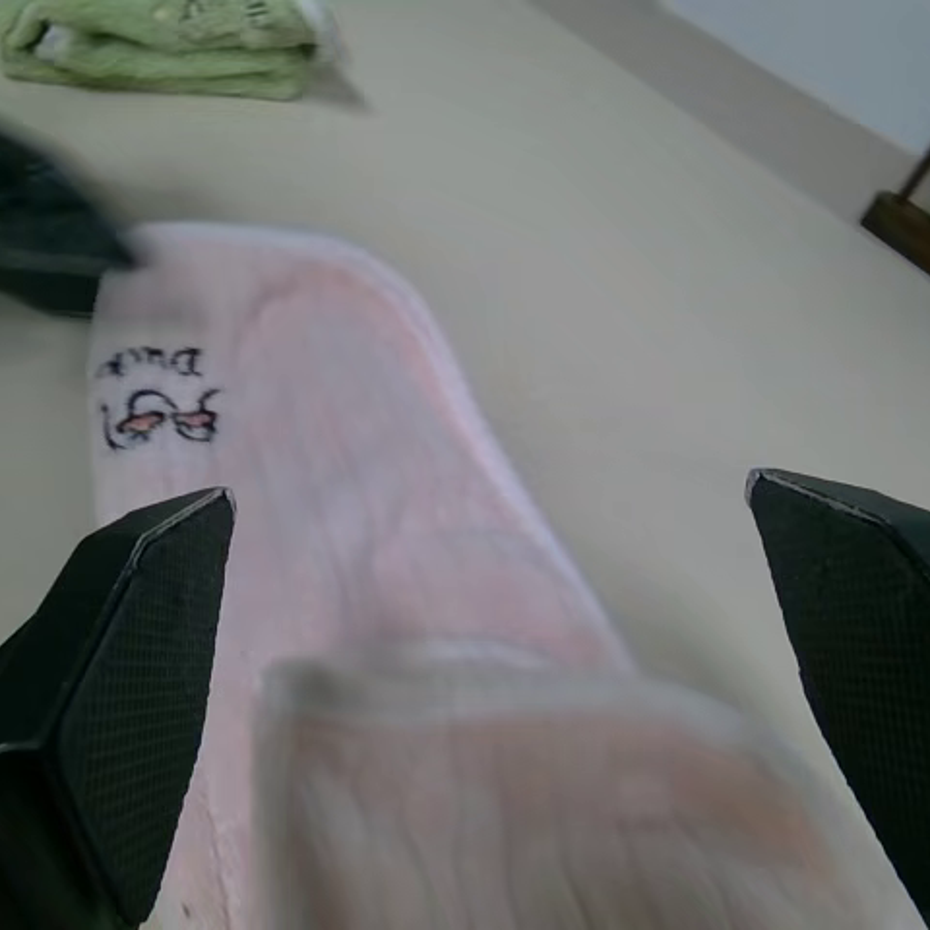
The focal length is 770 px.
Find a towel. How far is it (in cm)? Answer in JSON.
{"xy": [165, 47], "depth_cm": 37.8}
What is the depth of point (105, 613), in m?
0.067
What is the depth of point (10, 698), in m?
0.060
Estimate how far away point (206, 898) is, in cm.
13.3
